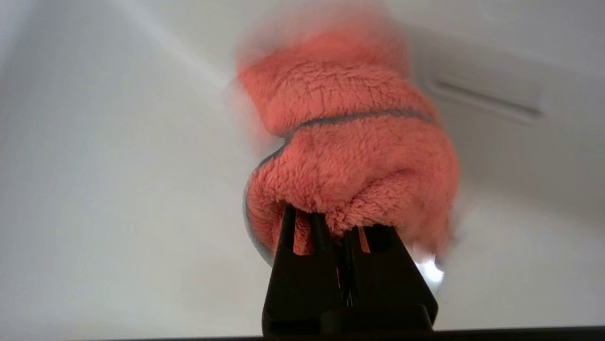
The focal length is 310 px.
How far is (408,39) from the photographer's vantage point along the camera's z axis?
0.566 ft

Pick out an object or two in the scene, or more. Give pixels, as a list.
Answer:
- orange-coral towel (350,156)
